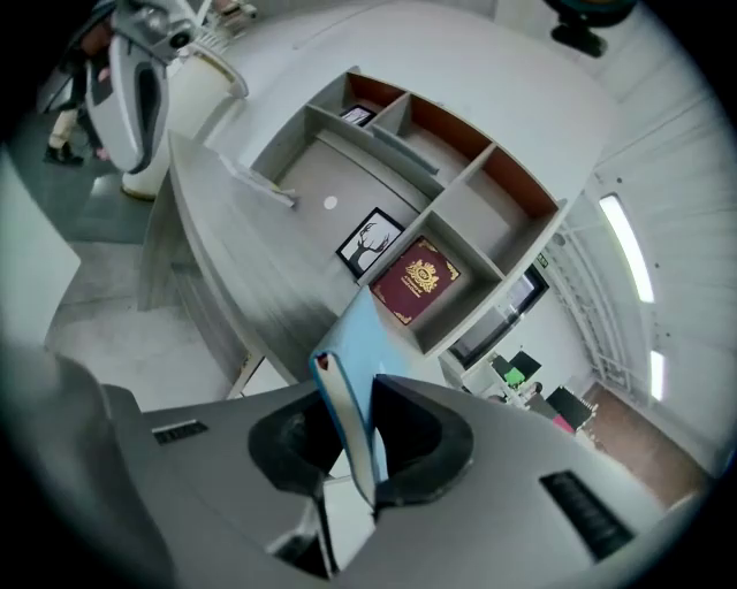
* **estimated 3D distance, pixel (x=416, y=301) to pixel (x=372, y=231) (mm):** 253
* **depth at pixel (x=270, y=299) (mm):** 172
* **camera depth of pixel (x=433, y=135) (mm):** 466
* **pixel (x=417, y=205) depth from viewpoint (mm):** 501
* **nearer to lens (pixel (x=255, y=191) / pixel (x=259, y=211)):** pixel (x=259, y=211)
